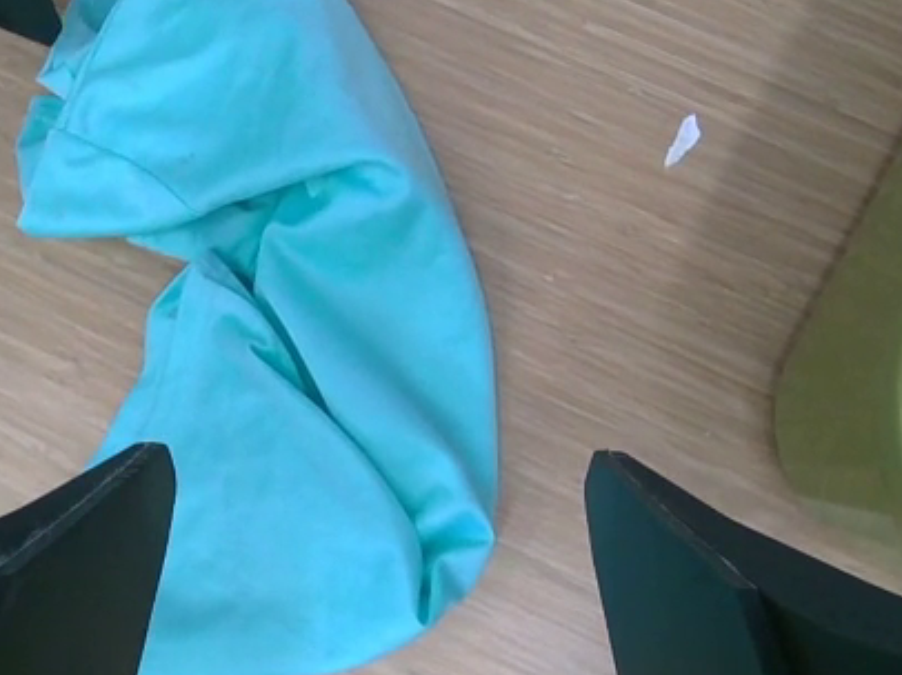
lateral gap to the cloth at pixel (225, 127) (millimeters; positive means right): -72
side shift to align with the small white scrap at pixel (689, 129) (millimeters; use signs: + is right): 148
gripper advance to level with the small white scrap at pixel (689, 129) (millimeters): 277
